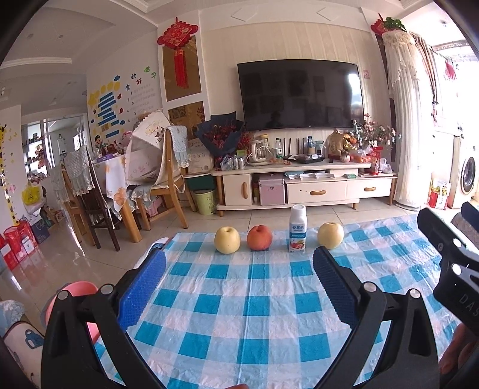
Q: Measured side to side, is the red apple near <260, 235> larger than 0.2 meters? Yes or no?
A: No
Q: what is distance of the white yogurt bottle near <298, 220> to the camera
Round it. Tell me briefly.
A: 0.47 meters.
